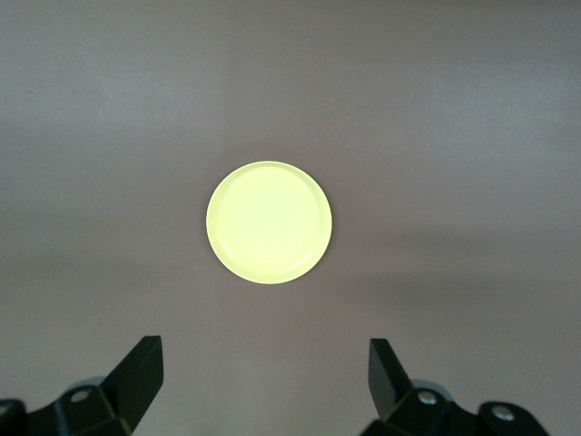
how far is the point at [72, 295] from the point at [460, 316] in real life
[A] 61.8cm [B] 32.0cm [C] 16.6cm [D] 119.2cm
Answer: A
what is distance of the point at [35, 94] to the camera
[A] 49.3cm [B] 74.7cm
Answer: A
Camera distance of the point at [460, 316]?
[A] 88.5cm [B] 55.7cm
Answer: B
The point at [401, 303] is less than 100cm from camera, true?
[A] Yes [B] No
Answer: A
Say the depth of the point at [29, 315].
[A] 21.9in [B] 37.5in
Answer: A
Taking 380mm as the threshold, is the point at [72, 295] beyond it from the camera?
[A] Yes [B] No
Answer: A
